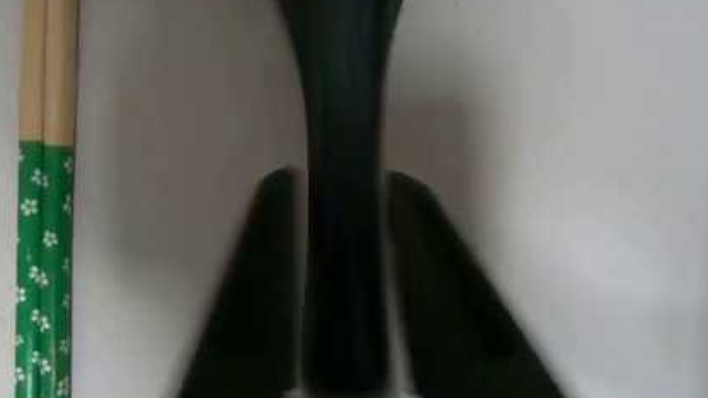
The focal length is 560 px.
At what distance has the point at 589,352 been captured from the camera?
154 millimetres

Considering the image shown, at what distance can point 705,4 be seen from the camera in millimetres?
144

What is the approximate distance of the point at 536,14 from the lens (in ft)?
0.46

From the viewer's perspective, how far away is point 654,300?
0.505ft

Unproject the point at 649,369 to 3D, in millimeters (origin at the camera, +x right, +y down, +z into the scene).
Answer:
(79, 46, 157)

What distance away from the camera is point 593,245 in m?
0.15

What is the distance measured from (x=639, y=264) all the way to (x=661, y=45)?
56mm

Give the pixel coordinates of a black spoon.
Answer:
(342, 51)

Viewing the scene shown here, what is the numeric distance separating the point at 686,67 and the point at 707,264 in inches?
2.02

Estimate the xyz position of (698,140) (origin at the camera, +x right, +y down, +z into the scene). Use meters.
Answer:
(0.086, -0.015, 0.148)

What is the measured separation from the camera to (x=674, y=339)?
0.16 m

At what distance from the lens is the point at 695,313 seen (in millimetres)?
155

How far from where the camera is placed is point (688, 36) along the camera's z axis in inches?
5.68
